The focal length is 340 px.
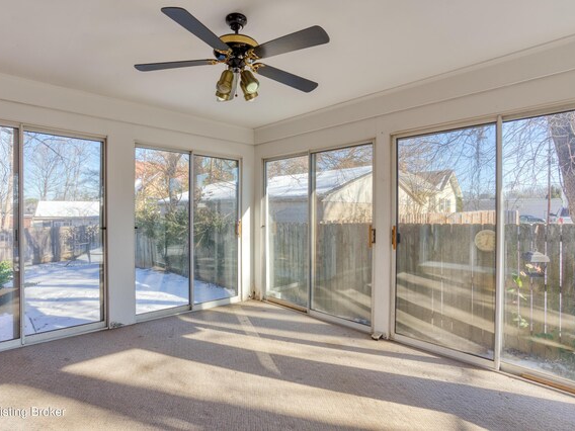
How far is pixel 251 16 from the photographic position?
80.1 inches

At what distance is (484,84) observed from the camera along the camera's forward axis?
278 centimetres

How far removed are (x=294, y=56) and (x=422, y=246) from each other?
2.07 metres

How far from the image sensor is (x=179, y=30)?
7.17 feet

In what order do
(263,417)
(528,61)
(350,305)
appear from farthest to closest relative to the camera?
1. (350,305)
2. (528,61)
3. (263,417)

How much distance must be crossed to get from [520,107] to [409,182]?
1055 millimetres

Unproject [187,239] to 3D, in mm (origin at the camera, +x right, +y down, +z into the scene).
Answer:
(-1266, 301, 4244)

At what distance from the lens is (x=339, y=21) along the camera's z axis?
2136mm

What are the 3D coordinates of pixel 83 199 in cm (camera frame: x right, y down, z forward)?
(-214, -16, 348)

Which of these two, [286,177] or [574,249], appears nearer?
[574,249]

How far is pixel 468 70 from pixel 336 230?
2015 mm

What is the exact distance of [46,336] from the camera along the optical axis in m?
3.22

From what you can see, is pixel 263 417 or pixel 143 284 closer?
pixel 263 417

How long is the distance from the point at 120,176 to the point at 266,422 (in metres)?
2.86

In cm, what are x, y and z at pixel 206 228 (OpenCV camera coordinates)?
(-108, 17, 444)

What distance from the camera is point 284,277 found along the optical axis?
15.2ft

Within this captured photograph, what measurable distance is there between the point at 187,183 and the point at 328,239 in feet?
6.20

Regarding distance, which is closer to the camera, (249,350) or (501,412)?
(501,412)

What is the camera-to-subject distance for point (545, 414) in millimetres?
2226

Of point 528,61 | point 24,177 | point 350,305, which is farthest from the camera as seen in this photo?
point 350,305

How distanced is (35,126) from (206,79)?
1.71 meters

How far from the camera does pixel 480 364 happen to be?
2867mm

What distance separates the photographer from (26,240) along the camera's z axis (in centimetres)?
314
